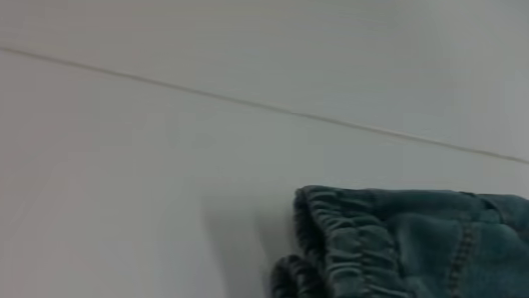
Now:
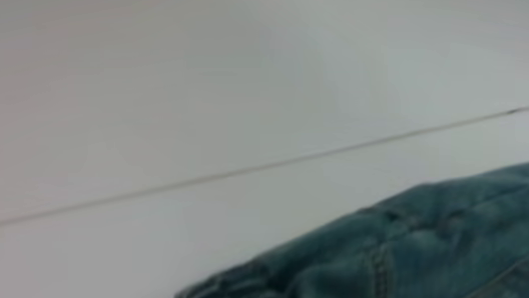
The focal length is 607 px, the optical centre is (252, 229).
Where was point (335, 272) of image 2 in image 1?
[430, 226]
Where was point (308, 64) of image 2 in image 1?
[441, 60]
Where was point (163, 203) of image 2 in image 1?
[289, 118]
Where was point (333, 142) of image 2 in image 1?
[444, 133]
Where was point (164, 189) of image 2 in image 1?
[292, 108]
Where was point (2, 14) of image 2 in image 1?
out of view
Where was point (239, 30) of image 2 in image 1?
[388, 5]
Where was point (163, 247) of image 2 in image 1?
[281, 152]
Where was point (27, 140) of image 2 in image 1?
[190, 19]
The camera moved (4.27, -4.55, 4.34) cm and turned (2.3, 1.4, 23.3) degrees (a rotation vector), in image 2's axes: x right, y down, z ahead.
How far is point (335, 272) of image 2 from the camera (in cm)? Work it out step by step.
In image 1: (430, 226)
Lens distortion: small
Corrected for the turn = (430, 226) rotated by (-2.3, -1.4, -23.3) degrees = (403, 183)
Parallax in y = 183 - 272 = -89 px
Pixels from centre = 183 - 229 = -46 px
Depth = (focal length * move down - pixels from centre * move ahead) / parallax = (607 * (-4.55) - (-46) * 4.34) / (-89) = (-2761.85 - (-199.64)) / (-89) = -2562.21 / (-89) = 28.8 cm
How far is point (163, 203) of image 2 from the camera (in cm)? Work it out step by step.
In image 1: (289, 118)
Lens distortion: small
Corrected for the turn = (289, 118) rotated by (-2.3, -1.4, -23.3) degrees = (233, 140)
Parallax in x = 233 - 163 = 70 px
Pixels from centre = 233 - 252 = -19 px
Depth = (focal length * move right - pixels from centre * move ahead) / parallax = (607 * 4.27 - (-19) * 4.34) / 70 = (2591.89 - (-82.46)) / 70 = 2674.35 / 70 = 38.2 cm
